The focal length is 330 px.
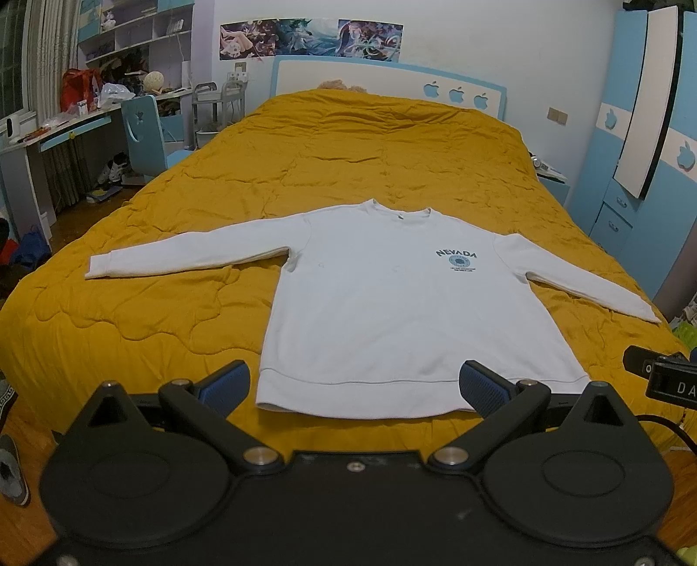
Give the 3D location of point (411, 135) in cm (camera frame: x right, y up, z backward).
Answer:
(26.5, 74.6, -147.5)

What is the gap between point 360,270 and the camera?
1.812 feet

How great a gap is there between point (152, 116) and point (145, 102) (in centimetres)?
7.3

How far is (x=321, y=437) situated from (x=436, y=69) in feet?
6.546

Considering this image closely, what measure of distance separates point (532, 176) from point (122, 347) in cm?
172.6

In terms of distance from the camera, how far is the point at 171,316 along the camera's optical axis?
0.382m

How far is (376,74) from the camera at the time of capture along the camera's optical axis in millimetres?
1618

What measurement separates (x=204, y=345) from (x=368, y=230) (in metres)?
0.417

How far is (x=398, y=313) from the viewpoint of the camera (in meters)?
0.457

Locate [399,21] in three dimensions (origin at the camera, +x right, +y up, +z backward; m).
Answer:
(0.245, 1.554, -1.423)

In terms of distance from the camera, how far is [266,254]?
0.532 meters

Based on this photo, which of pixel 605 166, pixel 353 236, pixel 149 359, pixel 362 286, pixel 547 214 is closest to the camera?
pixel 149 359

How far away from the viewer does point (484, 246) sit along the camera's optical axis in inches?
26.38

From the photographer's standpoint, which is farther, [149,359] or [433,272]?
[433,272]

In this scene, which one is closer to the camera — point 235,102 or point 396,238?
point 396,238

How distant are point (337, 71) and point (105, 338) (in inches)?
73.94

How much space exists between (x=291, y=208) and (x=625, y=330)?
0.767 metres

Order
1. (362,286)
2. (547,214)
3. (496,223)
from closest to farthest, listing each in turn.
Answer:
1. (362,286)
2. (496,223)
3. (547,214)

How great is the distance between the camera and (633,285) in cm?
61.0

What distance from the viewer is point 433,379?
1.142 ft

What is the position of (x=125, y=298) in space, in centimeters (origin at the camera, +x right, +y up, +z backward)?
(-34.1, -1.9, -38.7)

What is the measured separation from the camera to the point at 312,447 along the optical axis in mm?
282

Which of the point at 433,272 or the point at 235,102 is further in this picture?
the point at 235,102
